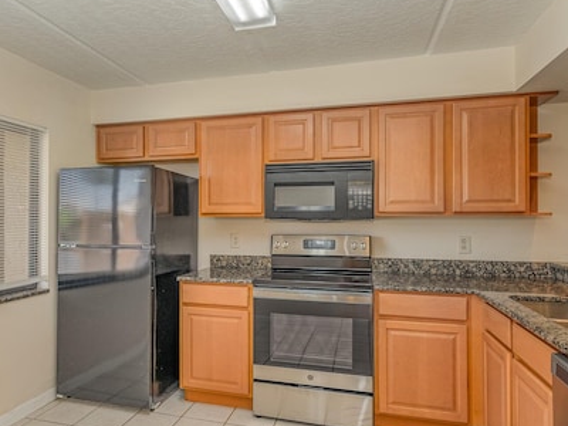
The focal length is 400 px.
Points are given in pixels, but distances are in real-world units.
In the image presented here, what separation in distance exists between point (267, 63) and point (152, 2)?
101 centimetres

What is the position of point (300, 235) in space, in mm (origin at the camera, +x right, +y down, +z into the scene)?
(111, 170, 3146)

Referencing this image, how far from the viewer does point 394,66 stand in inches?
111

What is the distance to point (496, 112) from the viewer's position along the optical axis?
275 cm

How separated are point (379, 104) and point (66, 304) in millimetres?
2660

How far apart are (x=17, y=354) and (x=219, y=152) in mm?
1966

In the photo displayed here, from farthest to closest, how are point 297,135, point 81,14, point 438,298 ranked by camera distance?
point 297,135, point 438,298, point 81,14

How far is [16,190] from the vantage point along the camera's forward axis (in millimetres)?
2539

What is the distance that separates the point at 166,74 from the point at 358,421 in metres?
2.70

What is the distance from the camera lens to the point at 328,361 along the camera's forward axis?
2583mm

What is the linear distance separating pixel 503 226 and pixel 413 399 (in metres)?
1.35

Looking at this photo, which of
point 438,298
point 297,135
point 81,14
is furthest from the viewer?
point 297,135

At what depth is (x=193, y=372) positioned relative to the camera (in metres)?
2.80

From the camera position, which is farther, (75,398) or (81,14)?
(75,398)

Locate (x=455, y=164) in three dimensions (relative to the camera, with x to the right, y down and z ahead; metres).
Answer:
(1.10, -0.32, 2.79)

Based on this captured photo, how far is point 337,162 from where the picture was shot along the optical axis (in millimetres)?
2915

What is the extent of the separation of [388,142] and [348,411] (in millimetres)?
1763

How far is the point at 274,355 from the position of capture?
8.73ft

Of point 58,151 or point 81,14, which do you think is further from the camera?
point 58,151

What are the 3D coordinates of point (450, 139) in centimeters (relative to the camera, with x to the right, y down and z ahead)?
(108, -48, 280)

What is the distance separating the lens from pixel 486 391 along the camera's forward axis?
2.37 meters

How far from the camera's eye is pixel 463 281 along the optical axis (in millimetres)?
2766

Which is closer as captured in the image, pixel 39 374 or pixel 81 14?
pixel 81 14
